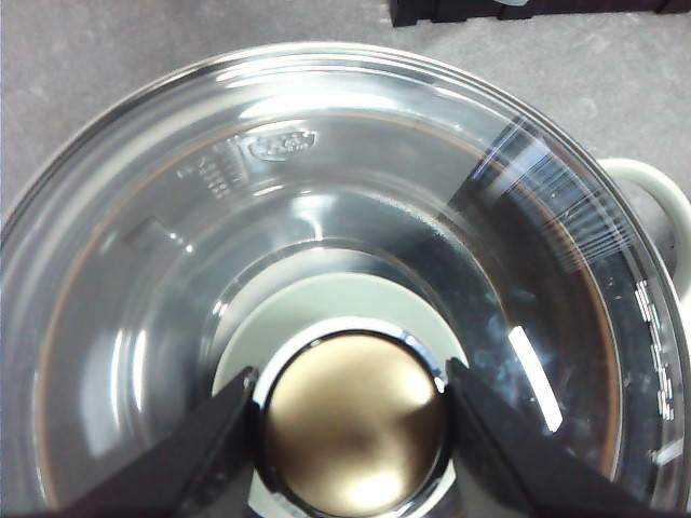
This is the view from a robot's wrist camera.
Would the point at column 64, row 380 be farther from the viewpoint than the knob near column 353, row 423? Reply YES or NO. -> YES
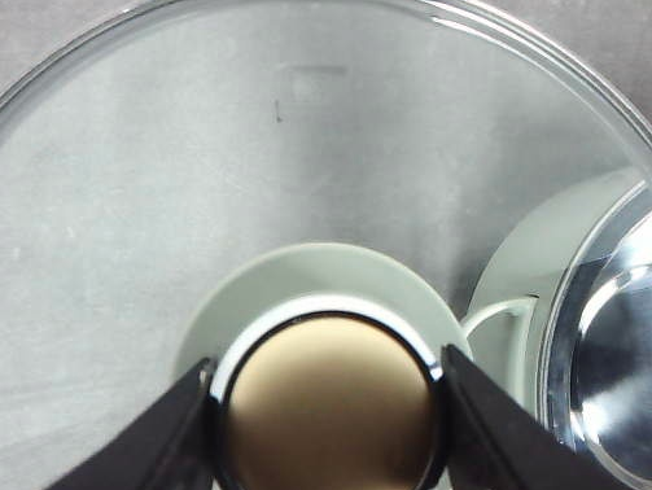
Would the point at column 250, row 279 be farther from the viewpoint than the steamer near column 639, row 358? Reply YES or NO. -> NO
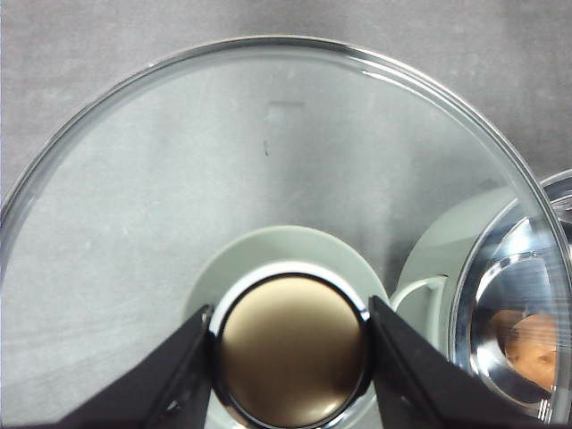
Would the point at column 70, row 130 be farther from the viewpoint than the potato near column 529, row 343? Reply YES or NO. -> NO
